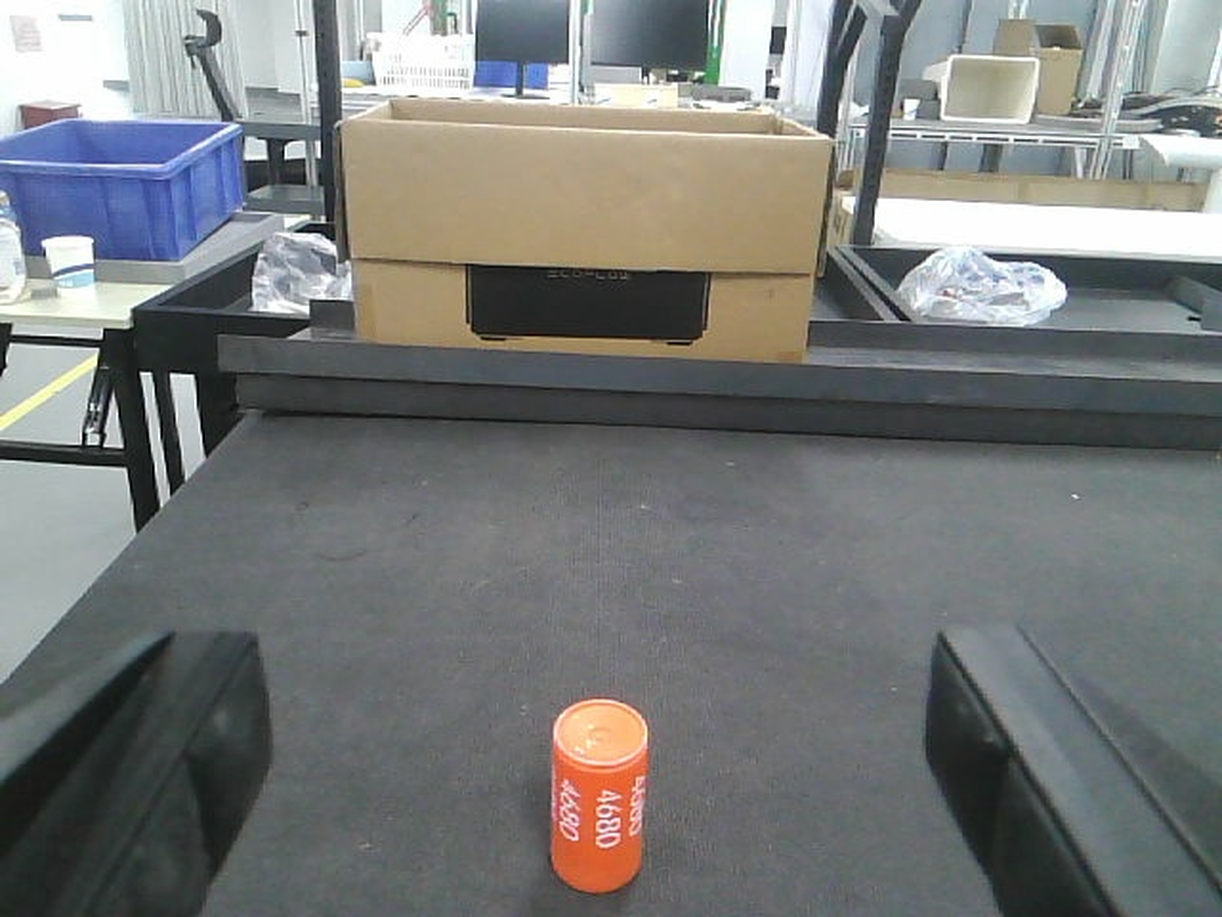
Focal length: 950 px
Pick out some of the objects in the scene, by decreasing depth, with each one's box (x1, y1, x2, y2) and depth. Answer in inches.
clear plastic bag: [897, 246, 1067, 327]; 65.9 in
blue plastic crate: [0, 118, 244, 262]; 57.1 in
clear plastic bag: [252, 233, 351, 317]; 55.3 in
paper cup: [42, 235, 95, 298]; 54.8 in
cardboard box: [342, 99, 832, 361]; 35.4 in
orange cylindrical bottle: [552, 699, 649, 894]; 17.2 in

